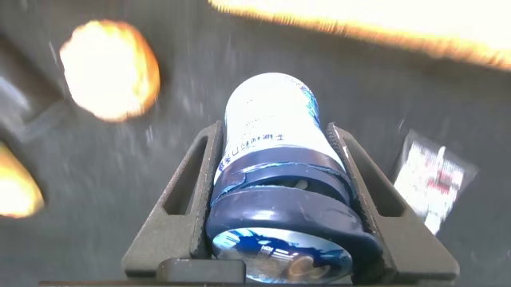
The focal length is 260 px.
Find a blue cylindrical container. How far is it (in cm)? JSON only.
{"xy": [283, 224], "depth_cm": 6.2}
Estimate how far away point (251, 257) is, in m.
0.073
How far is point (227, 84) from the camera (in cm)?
25.0
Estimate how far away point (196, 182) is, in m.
0.092
